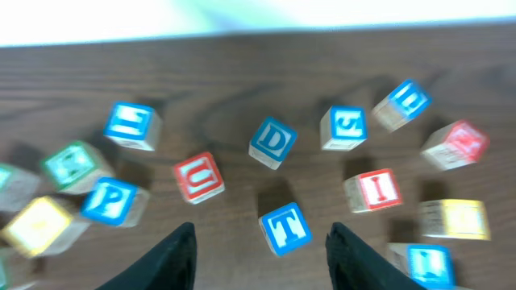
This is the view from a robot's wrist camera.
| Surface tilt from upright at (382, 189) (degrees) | 87 |
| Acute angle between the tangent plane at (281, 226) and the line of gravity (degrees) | 88 |
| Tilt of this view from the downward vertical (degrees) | 17 |
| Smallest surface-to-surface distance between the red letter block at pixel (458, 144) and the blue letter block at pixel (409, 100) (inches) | 1.0 |
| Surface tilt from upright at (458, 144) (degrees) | 87 |
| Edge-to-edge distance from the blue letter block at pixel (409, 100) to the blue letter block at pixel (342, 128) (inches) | 1.0 |
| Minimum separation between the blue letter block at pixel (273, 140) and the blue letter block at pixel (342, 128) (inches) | 1.1 |
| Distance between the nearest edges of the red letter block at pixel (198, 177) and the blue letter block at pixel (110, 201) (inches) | 1.1 |
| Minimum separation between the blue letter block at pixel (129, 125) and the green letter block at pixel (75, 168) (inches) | 0.6 |
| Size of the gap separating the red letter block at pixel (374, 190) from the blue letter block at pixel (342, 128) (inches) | 0.9 |
